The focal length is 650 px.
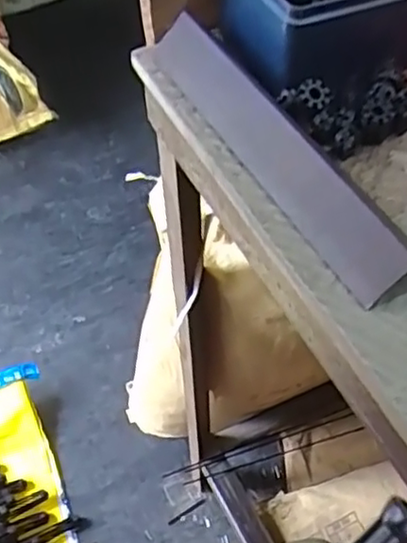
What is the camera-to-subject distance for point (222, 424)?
39.26 inches

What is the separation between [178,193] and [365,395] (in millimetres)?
266

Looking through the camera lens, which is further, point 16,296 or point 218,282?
point 16,296

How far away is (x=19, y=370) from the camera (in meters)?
1.167

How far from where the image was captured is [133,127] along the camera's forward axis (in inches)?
65.73

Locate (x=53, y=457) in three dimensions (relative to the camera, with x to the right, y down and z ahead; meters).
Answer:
(-0.274, 0.339, 1.179)

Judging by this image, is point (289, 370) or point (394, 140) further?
point (289, 370)

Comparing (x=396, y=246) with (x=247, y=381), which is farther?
(x=247, y=381)

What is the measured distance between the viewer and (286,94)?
414 millimetres

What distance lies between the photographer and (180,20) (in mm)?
448

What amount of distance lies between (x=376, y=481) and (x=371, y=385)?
0.729 meters

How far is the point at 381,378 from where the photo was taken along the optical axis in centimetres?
30.1

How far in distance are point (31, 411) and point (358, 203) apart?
981 mm

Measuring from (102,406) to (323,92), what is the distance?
91.0cm

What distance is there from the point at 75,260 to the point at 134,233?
5.64 inches

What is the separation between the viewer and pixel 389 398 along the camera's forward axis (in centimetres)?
29.4

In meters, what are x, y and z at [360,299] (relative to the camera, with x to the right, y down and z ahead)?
(0.080, 0.015, 0.331)

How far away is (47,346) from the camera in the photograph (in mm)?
1299

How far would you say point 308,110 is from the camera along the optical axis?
1.336 feet

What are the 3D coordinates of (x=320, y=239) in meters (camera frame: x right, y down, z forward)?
(0.064, -0.017, 0.356)

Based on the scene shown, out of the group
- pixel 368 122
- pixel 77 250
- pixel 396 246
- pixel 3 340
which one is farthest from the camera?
pixel 77 250

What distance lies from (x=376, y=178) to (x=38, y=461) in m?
0.938

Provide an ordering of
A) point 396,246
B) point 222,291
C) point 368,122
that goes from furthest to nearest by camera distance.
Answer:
point 222,291, point 368,122, point 396,246
